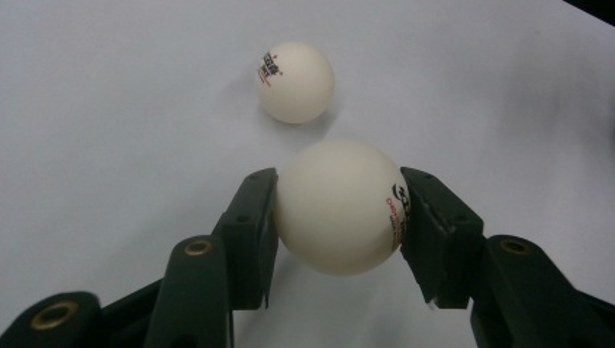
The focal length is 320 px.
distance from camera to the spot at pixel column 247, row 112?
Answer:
It's 6.7 inches away.
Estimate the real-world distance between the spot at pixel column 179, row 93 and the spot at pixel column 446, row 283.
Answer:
Just about 6.1 inches.
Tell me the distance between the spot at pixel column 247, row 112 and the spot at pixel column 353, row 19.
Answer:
About 4.8 inches, straight-line.
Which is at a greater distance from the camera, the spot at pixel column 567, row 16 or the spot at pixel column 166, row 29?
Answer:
That would be the spot at pixel column 567, row 16.
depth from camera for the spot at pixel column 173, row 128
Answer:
6.1 inches from the camera.
